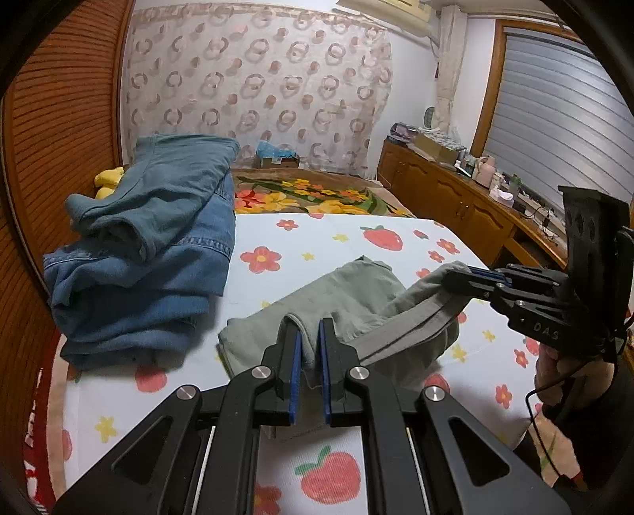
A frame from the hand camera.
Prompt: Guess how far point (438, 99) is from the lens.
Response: around 1.607 meters

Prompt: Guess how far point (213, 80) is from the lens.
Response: around 1.369 meters

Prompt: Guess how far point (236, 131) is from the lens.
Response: around 1.705 meters

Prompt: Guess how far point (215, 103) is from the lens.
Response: around 1.504 meters

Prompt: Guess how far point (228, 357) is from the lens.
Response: around 0.191 meters

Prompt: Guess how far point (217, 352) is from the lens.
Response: around 0.209 meters

